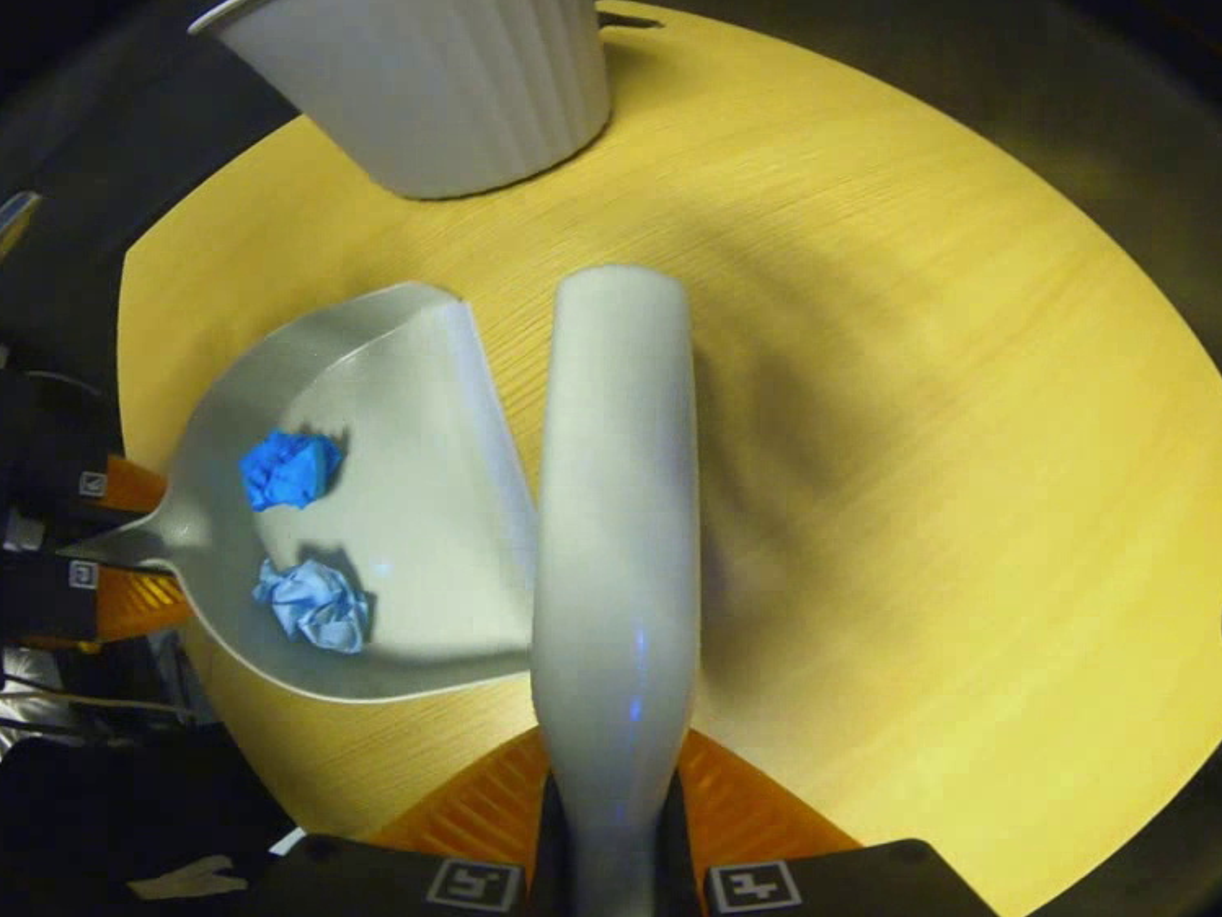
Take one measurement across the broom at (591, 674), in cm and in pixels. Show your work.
Real size ≈ 3.0 cm
Edges: (532, 673), (695, 678)
Size in the image = sqrt((695 - 532)^2 + (678 - 673)^2) = 163 px
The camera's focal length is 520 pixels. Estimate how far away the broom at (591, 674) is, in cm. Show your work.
Depth = focal length * real size / size in the image = 520 * 3.0 / 163 = 9.6 cm
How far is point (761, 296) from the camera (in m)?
0.181
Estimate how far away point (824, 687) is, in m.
0.163
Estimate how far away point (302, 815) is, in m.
0.206
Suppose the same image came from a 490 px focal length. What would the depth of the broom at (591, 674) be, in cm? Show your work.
Depth = focal length * real size / size in the image = 490 * 3.0 / 163 = 9.0 cm
